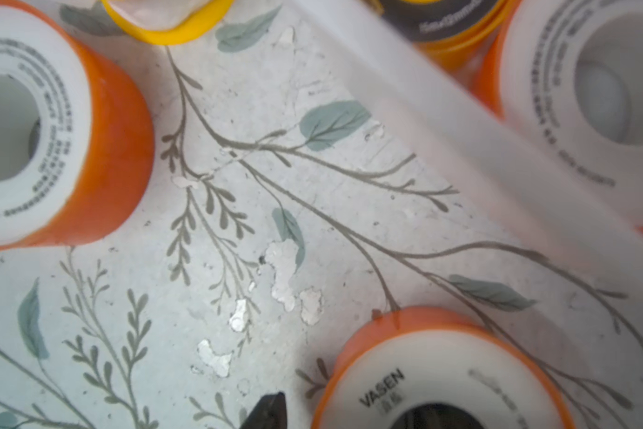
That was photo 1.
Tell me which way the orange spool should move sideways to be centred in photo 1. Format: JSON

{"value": "right"}

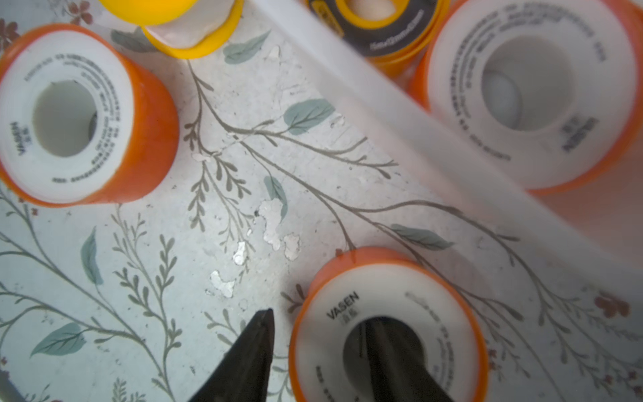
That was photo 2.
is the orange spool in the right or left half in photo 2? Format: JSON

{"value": "left"}

